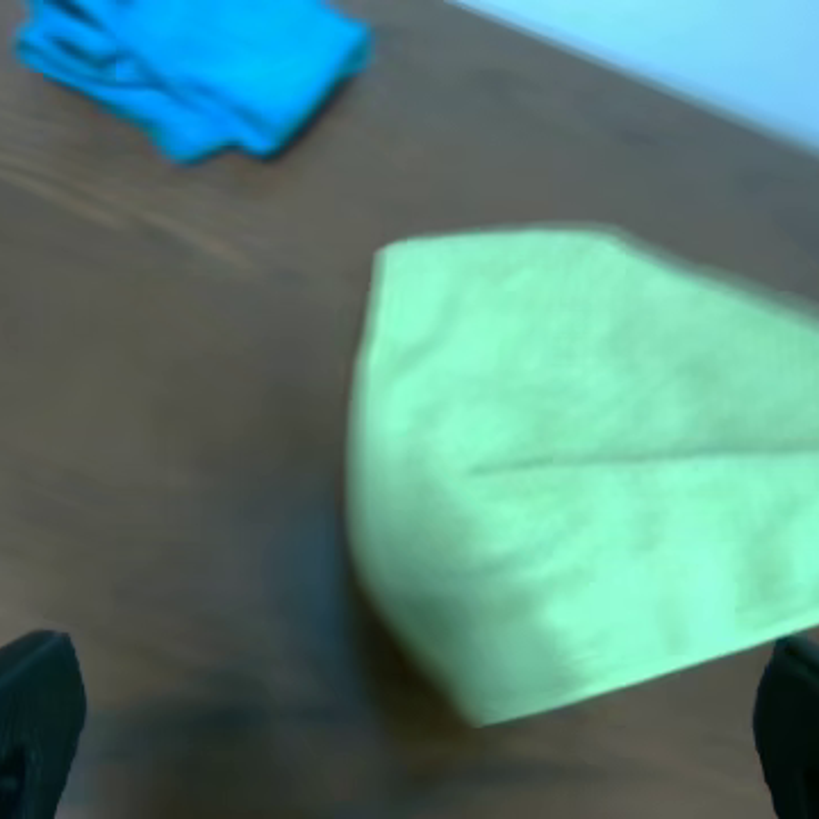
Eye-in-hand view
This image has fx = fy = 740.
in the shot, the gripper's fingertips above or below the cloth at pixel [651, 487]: Below.
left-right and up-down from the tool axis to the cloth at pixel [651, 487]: 4.1 inches to the right / 3.8 inches down.
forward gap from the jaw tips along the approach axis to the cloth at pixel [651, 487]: 7.9 inches.
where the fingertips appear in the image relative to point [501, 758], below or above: Above.
